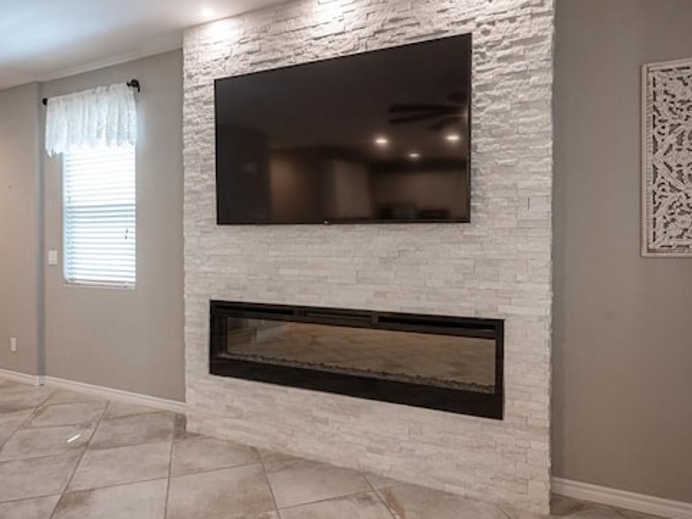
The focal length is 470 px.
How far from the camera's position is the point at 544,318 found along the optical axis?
2.26m

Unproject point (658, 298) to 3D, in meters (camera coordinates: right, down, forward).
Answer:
(1.52, 0.19, 2.24)

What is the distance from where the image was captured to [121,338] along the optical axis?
3969mm

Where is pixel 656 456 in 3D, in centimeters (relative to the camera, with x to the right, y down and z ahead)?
(151, 96, 226)

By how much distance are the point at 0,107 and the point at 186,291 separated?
312 centimetres

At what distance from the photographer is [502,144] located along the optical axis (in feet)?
7.61

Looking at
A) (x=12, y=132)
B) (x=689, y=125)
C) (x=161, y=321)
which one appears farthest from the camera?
(x=12, y=132)

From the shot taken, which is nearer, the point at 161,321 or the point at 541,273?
the point at 541,273

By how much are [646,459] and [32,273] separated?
16.3 ft

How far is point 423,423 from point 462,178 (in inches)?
52.1

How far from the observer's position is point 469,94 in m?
2.34

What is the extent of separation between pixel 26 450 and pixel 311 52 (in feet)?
10.1

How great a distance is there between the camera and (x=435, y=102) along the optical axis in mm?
2409

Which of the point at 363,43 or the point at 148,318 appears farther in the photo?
the point at 148,318

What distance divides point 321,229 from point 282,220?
0.86 feet

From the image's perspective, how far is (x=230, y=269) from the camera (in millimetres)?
3111

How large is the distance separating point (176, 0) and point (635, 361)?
328cm

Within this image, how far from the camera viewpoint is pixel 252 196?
297 cm

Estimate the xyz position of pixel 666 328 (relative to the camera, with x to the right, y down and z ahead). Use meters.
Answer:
(1.55, 0.33, 2.23)

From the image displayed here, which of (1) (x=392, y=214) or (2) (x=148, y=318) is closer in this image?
(1) (x=392, y=214)

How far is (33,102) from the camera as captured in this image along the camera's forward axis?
437 cm

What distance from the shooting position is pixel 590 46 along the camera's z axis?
2.33 metres

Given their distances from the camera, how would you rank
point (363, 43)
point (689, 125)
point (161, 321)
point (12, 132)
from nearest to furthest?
point (689, 125), point (363, 43), point (161, 321), point (12, 132)
